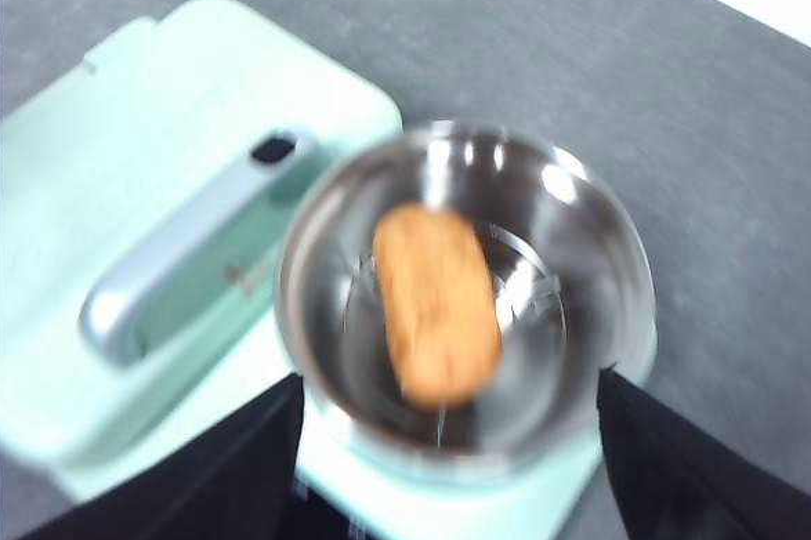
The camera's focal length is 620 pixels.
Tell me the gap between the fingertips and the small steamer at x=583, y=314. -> Around 7.4 inches, I'd say.
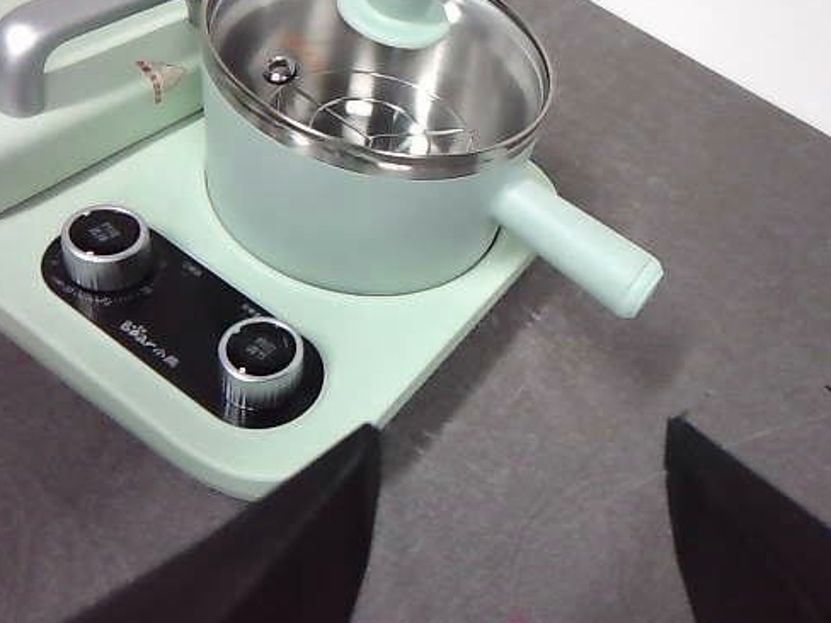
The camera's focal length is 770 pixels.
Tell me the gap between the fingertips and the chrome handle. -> Around 12.2 inches, I'd say.
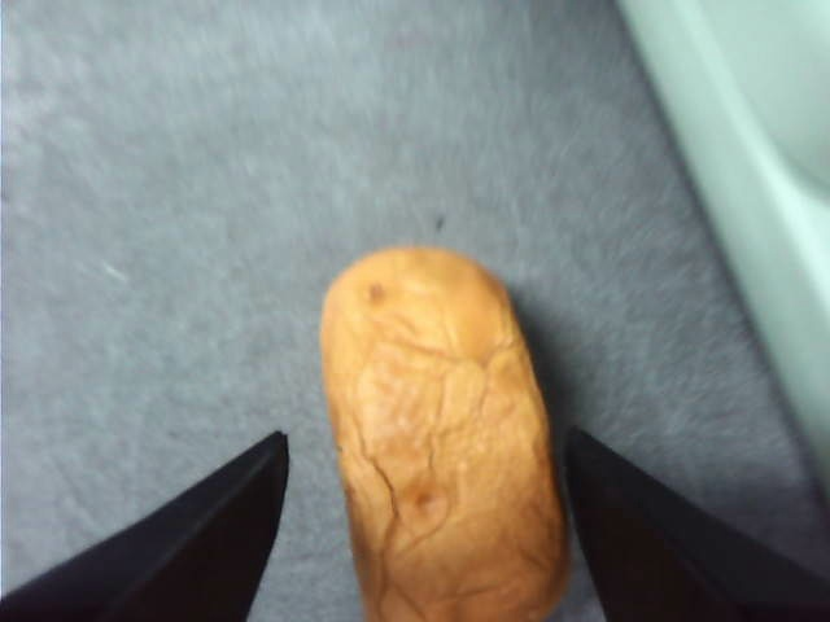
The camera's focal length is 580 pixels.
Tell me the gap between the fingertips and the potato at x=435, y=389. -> Around 0.6 inches, I'd say.
